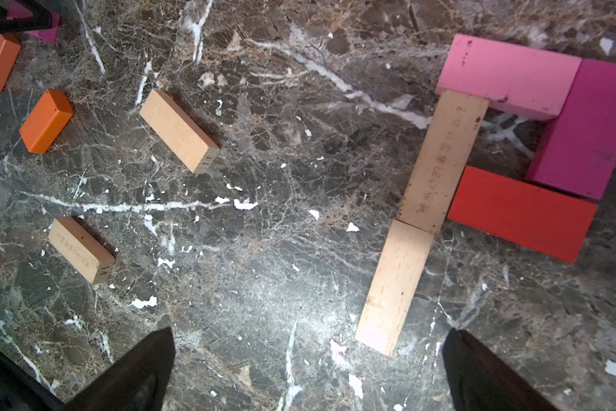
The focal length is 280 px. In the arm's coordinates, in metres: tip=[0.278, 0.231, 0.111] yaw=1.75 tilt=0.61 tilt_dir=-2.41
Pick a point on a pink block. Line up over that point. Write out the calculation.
Pink block: pixel (508, 76)
Spot straight below the gripper: (357, 273)
Error right in the picture ≈ 0.084 m
Error up in the picture ≈ 0.108 m
Picture right, in the arm's axes = (cos(yaw), sin(yaw)) = (cos(1.75), sin(1.75)) = (-0.178, 0.984)
Picture up, in the arm's axes = (-sin(yaw), cos(yaw)) = (-0.984, -0.178)
Move = error right * picture right + error up * picture up = 0.084 * (-0.178, 0.984) + 0.108 * (-0.984, -0.178) = (-0.121, 0.063) m
New position = tip + move = (0.278, 0.231) + (-0.121, 0.063) = (0.157, 0.294) m
Length of the move = sqrt((-0.121)^2 + 0.063^2) = 0.136 m
Already lined up (within 0.02 m)? 0.136 >= 0.02, so no
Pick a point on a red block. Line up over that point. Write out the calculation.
Red block: pixel (522, 212)
Spot straight below the gripper: (357, 273)
Error right in the picture ≈ 0.089 m
Error up in the picture ≈ 0.042 m
Picture right, in the arm's axes = (cos(yaw), sin(yaw)) = (cos(1.75), sin(1.75)) = (-0.178, 0.984)
Picture up, in the arm's axes = (-sin(yaw), cos(yaw)) = (-0.984, -0.178)
Move = error right * picture right + error up * picture up = 0.089 * (-0.178, 0.984) + 0.042 * (-0.984, -0.178) = (-0.057, 0.080) m
New position = tip + move = (0.278, 0.231) + (-0.057, 0.080) = (0.221, 0.311) m
Length of the move = sqrt((-0.057)^2 + 0.080^2) = 0.098 m
Already lined up (within 0.02 m)? 0.098 >= 0.02, so no
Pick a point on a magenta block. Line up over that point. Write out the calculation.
Magenta block: pixel (595, 128)
Spot straight below the gripper: (357, 273)
Error right in the picture ≈ 0.119 m
Error up in the picture ≈ 0.080 m
Picture right, in the arm's axes = (cos(yaw), sin(yaw)) = (cos(1.75), sin(1.75)) = (-0.178, 0.984)
Picture up, in the arm's axes = (-sin(yaw), cos(yaw)) = (-0.984, -0.178)
Move = error right * picture right + error up * picture up = 0.119 * (-0.178, 0.984) + 0.080 * (-0.984, -0.178) = (-0.100, 0.103) m
New position = tip + move = (0.278, 0.231) + (-0.100, 0.103) = (0.178, 0.334) m
Length of the move = sqrt((-0.100)^2 + 0.103^2) = 0.144 m
Already lined up (within 0.02 m)? 0.144 >= 0.02, so no
